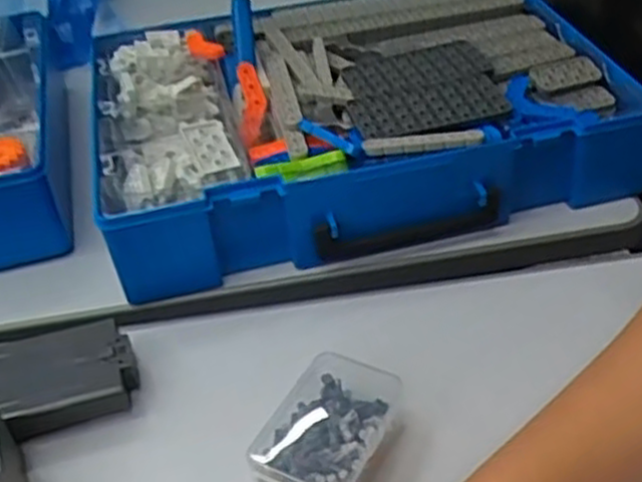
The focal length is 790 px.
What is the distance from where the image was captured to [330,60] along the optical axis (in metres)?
0.590

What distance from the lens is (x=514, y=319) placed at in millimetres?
464

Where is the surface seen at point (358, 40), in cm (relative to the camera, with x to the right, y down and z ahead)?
(2.9, -15.5, 61.3)

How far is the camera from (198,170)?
18.86 inches

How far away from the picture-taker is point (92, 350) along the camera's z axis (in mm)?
430

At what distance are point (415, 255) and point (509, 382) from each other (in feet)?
0.381

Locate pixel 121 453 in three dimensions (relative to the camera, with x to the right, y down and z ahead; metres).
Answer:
(-0.100, 0.107, 0.411)

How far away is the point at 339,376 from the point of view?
0.411 metres

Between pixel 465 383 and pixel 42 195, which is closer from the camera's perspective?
pixel 465 383

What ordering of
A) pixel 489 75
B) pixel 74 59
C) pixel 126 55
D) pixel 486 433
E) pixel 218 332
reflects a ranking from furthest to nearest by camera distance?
pixel 74 59 > pixel 126 55 > pixel 489 75 > pixel 218 332 > pixel 486 433

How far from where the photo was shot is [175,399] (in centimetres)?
43.2

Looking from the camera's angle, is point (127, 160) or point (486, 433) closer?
point (486, 433)

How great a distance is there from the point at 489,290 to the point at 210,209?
6.90 inches

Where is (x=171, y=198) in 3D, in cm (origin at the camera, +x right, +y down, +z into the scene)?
(-8.8, -2.5, 47.8)

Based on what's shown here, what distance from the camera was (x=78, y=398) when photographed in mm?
413

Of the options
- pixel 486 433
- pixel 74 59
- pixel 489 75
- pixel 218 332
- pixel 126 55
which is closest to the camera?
pixel 486 433

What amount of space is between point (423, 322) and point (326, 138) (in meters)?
0.130

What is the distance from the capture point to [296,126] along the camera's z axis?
1.666 feet

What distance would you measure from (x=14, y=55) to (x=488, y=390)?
441mm

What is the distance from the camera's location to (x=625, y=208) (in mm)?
524

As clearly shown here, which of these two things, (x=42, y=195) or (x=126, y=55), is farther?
(x=126, y=55)

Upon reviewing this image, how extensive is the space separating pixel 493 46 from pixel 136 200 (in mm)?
285

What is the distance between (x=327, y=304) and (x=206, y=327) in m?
0.073
